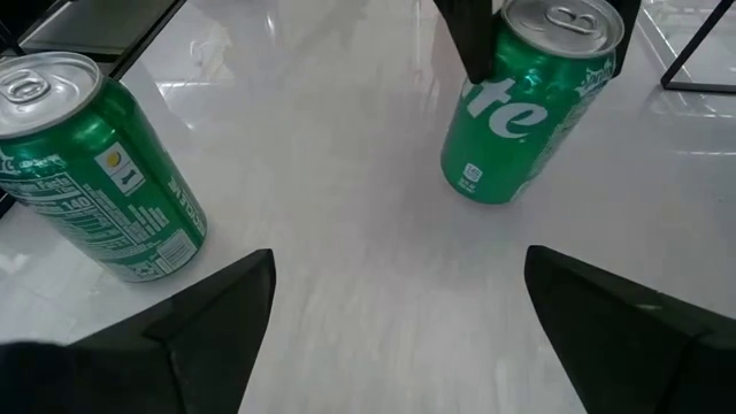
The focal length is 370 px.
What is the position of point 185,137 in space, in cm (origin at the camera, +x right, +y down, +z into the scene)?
(-15.2, -5.8, 30.9)

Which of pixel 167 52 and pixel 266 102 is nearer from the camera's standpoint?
pixel 266 102

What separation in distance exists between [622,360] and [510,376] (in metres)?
0.146

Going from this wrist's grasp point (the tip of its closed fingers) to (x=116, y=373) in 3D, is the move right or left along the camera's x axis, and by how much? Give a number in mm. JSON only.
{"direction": "left", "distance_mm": 43}

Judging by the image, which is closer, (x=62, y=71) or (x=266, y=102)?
(x=62, y=71)

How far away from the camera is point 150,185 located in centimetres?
18.1

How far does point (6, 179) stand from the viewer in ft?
0.479

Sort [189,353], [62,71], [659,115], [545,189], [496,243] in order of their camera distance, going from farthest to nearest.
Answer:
[659,115] → [545,189] → [496,243] → [62,71] → [189,353]

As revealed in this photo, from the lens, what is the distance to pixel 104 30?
1881 millimetres

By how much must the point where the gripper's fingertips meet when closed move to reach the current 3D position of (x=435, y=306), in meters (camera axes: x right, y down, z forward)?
(0.031, 0.042, 0.115)

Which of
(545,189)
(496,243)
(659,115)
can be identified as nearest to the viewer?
(496,243)

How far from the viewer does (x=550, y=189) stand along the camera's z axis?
0.905 feet

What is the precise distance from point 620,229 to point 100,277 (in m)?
0.348

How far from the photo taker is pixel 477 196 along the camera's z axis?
25.1 centimetres

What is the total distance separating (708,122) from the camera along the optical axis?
316 millimetres

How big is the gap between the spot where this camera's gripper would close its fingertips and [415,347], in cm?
11.9

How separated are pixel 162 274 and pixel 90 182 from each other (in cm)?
8.2

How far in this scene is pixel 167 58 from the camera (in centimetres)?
37.8

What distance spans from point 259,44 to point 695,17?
491mm

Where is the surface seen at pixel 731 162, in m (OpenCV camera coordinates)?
(0.288, -0.035, 0.289)

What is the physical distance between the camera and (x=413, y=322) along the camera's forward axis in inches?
8.58

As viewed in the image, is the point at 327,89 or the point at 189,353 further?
the point at 327,89

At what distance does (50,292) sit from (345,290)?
0.184 meters

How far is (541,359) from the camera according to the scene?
0.675 feet

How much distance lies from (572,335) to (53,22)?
2.703 meters

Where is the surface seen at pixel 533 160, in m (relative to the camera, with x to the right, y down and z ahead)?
(0.096, -0.027, 0.212)

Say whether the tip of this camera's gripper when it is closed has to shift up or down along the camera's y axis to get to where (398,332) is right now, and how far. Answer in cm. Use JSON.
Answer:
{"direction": "down", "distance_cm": 5.5}
